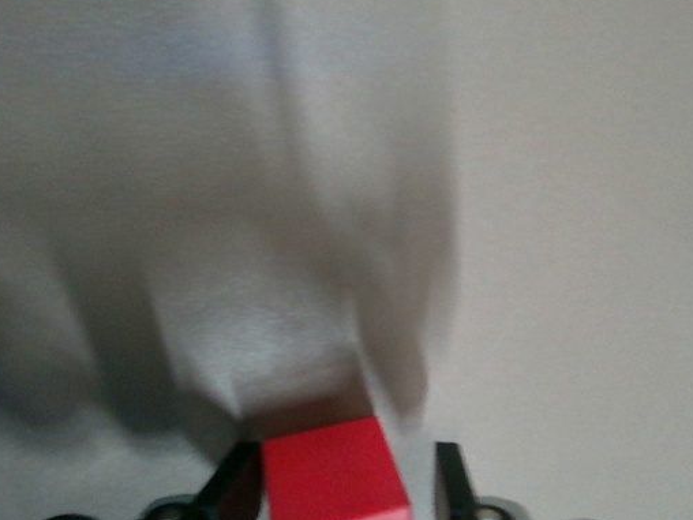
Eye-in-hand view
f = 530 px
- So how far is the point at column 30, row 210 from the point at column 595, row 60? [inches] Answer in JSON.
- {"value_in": 5.2}
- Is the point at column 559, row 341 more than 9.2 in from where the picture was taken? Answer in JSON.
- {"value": false}
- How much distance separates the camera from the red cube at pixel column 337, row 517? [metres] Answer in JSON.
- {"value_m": 0.121}
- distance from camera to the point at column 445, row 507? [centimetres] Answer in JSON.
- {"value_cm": 12.0}
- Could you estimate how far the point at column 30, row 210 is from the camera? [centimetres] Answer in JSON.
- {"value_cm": 11.1}
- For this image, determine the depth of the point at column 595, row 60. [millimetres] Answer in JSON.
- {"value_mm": 127}
